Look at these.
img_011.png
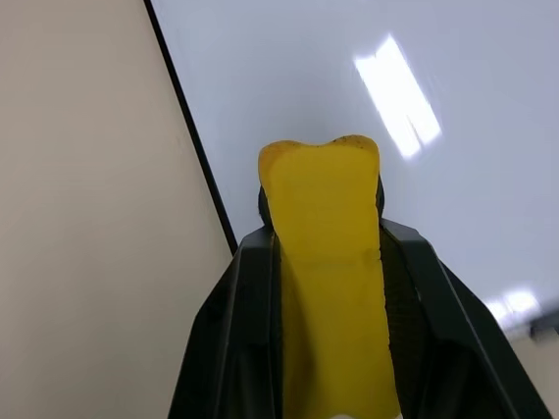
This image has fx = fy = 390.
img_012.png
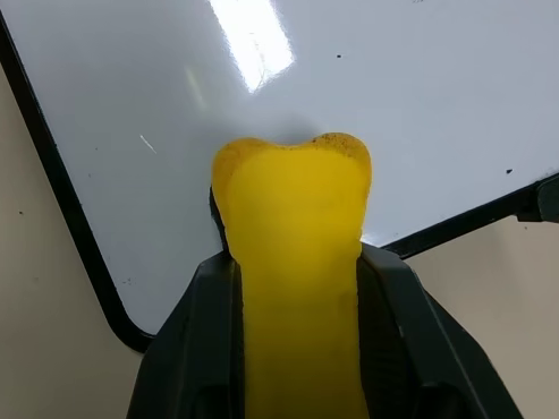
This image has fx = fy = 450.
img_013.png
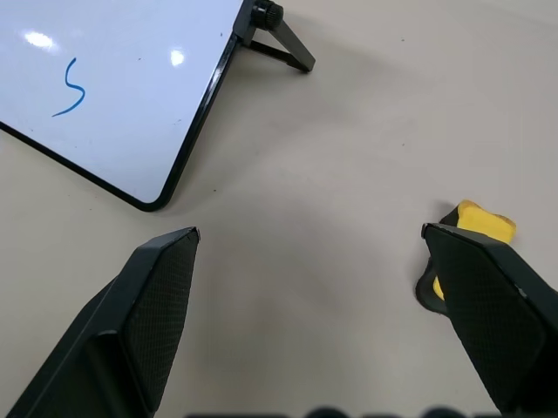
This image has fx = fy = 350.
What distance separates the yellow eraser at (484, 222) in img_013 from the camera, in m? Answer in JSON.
{"answer_m": 0.180}
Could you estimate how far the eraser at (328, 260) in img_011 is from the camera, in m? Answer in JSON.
{"answer_m": 0.086}
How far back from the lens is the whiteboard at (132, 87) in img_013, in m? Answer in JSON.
{"answer_m": 0.211}
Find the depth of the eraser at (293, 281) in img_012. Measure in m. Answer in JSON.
{"answer_m": 0.085}
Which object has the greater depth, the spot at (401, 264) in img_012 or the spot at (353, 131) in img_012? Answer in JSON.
{"answer": "spot at (353, 131) in img_012"}
